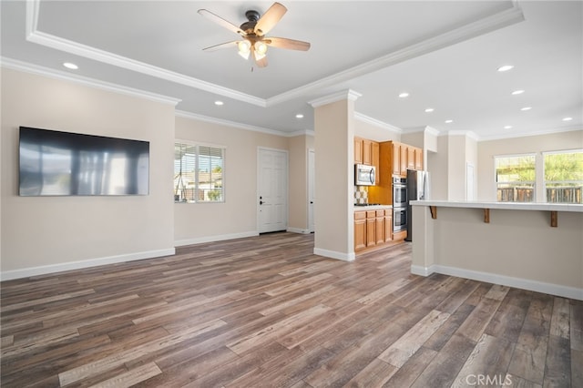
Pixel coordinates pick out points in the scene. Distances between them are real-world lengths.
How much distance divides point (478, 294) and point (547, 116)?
5.89 meters

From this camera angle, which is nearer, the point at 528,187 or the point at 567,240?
the point at 567,240

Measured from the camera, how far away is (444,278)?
3699 mm

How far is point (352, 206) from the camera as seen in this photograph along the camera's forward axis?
4.75 metres

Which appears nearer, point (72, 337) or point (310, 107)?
point (72, 337)

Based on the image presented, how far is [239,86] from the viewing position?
477 cm

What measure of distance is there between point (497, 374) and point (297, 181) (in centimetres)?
639

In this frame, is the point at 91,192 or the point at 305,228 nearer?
the point at 91,192

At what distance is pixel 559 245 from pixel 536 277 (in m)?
0.44

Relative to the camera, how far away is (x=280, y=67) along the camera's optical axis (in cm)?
401

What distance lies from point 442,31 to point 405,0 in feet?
2.71

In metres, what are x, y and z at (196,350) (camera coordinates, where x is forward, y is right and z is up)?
(2.06, -0.72, -1.19)

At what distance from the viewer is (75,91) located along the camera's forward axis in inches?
163

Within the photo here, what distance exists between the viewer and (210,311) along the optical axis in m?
2.71

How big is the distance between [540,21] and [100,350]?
16.5ft

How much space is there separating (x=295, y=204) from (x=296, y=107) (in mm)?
3115

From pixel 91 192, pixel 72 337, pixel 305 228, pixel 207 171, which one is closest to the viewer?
pixel 72 337

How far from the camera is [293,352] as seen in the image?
2014 mm

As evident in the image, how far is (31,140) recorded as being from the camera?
3.73 metres

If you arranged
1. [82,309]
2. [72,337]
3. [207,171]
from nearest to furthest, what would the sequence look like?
[72,337], [82,309], [207,171]

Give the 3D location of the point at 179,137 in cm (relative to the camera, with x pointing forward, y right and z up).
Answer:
(595, -245, 125)

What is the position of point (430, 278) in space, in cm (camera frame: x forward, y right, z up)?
(371, 190, -115)

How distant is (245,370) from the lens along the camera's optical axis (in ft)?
5.98
